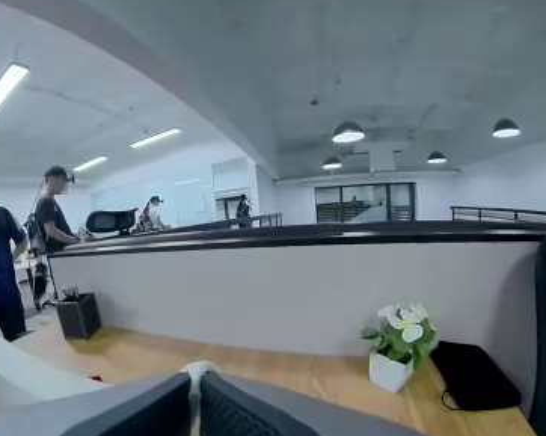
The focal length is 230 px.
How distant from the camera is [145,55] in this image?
46.80 inches

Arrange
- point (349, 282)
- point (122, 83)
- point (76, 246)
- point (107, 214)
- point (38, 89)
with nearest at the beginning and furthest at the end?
1. point (349, 282)
2. point (76, 246)
3. point (107, 214)
4. point (38, 89)
5. point (122, 83)

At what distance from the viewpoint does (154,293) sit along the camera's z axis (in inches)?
19.23

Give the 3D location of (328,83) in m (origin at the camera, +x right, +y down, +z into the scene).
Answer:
(1.099, -2.451, 4.187)

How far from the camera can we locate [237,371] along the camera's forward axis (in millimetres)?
376

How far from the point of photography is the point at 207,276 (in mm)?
468

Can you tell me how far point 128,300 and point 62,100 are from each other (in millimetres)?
4504

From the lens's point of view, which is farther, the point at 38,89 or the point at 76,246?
the point at 38,89

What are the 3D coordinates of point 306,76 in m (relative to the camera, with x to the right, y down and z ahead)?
(0.684, -2.435, 3.897)

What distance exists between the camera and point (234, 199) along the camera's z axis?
17.720ft

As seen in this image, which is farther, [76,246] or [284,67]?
[284,67]

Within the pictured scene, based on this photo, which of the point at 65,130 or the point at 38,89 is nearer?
the point at 38,89

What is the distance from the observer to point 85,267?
1.702 feet

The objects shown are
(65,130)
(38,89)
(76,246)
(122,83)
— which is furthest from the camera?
(65,130)

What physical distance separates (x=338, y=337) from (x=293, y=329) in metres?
0.09

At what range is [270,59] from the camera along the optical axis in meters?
3.37

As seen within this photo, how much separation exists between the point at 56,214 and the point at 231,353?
6.600 ft

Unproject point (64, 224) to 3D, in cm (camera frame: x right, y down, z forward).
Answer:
(-182.3, -2.6, 148.5)

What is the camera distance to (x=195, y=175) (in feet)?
16.95

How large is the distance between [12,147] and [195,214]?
474.0 centimetres

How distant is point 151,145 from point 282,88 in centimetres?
354.3

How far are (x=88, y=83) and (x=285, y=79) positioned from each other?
330.8 centimetres

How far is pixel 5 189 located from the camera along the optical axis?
3.02 metres
